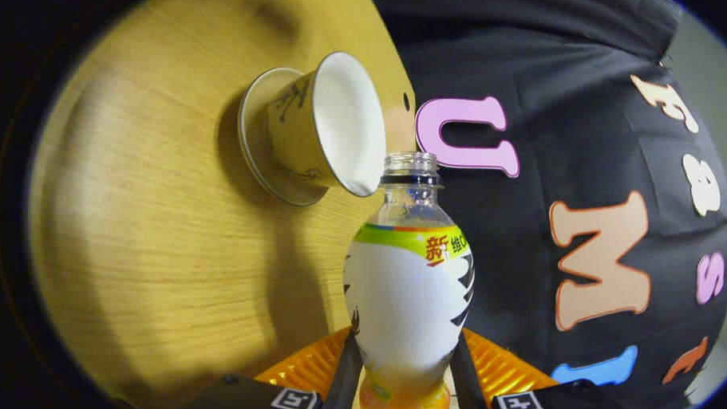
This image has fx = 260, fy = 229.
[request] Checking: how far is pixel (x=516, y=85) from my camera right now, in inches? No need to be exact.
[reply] approximately 22 in
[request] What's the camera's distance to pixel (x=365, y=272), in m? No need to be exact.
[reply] approximately 0.10 m
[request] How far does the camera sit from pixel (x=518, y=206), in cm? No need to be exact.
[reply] approximately 56 cm
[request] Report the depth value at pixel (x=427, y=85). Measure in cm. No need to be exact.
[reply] approximately 66 cm
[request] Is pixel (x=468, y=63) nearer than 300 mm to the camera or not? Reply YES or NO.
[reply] NO
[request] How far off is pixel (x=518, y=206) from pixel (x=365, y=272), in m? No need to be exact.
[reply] approximately 0.61 m
